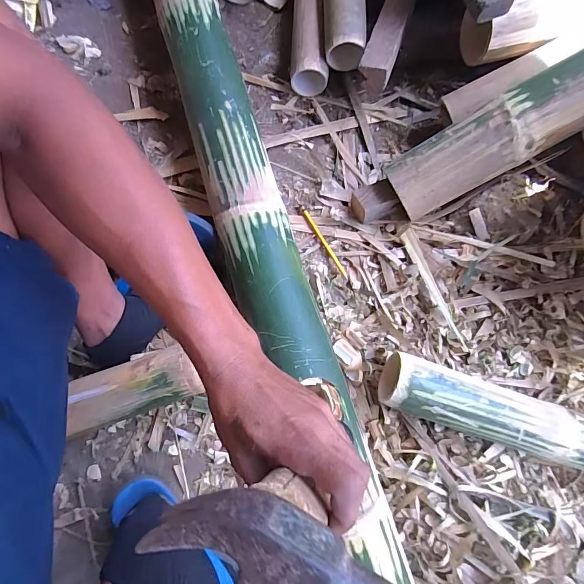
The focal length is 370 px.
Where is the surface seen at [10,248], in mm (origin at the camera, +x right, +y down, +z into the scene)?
(-234, -36, 307)

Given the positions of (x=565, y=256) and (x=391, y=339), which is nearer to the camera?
(x=391, y=339)

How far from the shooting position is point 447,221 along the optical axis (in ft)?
2.100

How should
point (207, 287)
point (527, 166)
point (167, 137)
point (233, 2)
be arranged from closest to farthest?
point (207, 287) < point (527, 166) < point (167, 137) < point (233, 2)

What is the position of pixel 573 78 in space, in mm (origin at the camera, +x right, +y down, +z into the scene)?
(383, -290, 503)

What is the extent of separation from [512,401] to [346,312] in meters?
0.254

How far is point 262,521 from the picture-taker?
16.5 cm

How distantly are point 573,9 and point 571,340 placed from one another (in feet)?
1.807

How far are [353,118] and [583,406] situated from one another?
2.018 ft

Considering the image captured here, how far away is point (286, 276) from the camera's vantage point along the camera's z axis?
19.76 inches

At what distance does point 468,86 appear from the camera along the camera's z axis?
2.098 feet

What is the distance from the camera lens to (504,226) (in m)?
0.618

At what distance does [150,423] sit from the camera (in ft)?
1.780

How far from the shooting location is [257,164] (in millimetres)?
555

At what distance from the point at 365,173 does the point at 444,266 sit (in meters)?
0.225

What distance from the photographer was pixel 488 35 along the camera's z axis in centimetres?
60.8

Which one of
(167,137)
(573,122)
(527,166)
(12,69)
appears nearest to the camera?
(12,69)

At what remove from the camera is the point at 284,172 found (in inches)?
26.20

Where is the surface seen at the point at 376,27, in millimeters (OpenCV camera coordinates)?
(146, -459, 642)

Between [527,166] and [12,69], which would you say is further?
[527,166]

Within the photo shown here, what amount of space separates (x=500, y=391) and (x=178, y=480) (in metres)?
0.463

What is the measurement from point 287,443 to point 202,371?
8.1 cm

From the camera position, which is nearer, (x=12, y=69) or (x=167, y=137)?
(x=12, y=69)
